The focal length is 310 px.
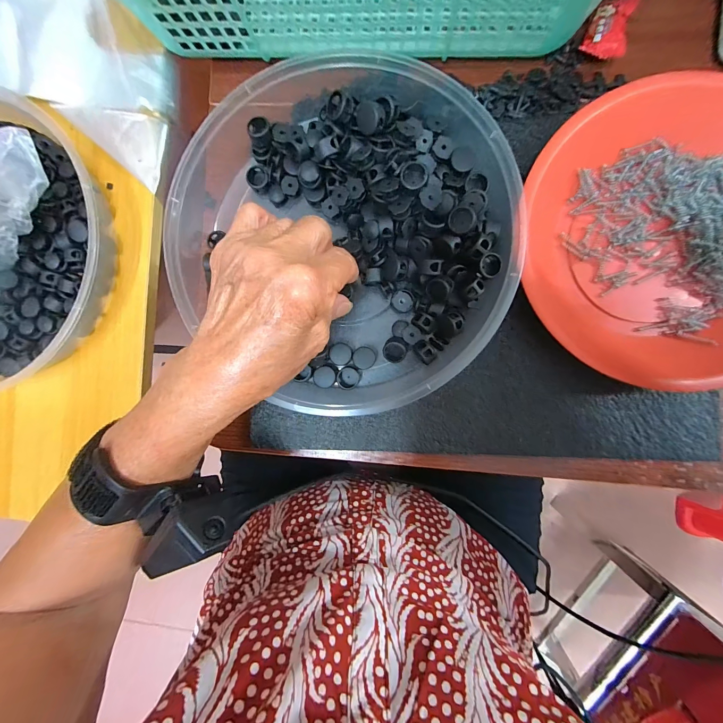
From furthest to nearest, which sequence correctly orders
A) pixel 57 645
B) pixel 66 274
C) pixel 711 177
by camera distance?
1. pixel 66 274
2. pixel 711 177
3. pixel 57 645

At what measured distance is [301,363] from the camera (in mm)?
172

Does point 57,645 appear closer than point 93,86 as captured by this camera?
Yes

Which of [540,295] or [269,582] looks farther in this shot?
[269,582]

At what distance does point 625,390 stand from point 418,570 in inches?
8.47

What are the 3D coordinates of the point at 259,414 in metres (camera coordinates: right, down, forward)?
(-0.081, 0.042, 0.247)

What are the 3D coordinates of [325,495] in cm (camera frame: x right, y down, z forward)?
(-3.8, 14.1, 32.5)

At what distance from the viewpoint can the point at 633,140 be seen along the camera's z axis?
21.3 cm

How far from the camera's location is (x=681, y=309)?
0.702 feet

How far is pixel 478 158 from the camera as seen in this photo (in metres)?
0.210

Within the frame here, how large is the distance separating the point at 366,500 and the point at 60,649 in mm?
222

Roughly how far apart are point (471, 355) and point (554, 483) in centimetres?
71.3

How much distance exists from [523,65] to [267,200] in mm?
221

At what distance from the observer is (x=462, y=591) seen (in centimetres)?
27.0

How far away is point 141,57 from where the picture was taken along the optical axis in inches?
9.78

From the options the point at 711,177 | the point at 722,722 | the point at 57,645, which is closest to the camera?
the point at 57,645

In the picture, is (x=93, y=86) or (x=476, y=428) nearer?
(x=476, y=428)

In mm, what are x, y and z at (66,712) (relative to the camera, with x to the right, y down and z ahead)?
(-149, 177, 156)

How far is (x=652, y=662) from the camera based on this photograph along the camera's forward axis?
42.2cm

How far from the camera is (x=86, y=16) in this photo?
0.819ft

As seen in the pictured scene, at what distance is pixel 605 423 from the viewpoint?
0.223 meters

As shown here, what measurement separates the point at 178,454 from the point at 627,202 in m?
0.329

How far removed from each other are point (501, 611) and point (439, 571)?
7.2 cm
